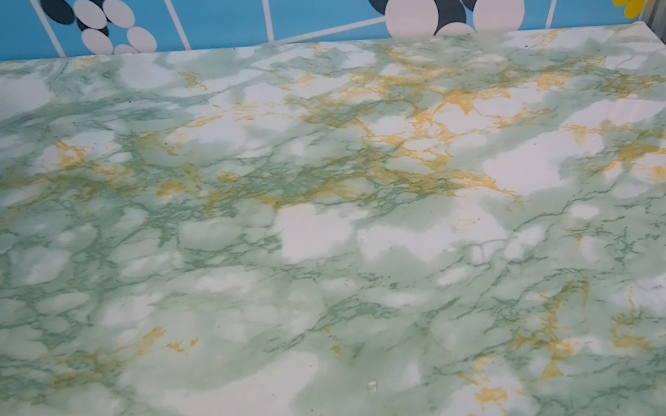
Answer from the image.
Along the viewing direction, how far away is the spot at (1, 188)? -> 31.0 cm
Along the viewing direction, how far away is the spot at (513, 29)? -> 37.6 cm
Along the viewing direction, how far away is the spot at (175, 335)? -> 21.2 cm
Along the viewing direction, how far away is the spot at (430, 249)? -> 21.2 cm
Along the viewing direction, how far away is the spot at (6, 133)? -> 35.3 cm
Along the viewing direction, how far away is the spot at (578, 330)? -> 16.2 cm
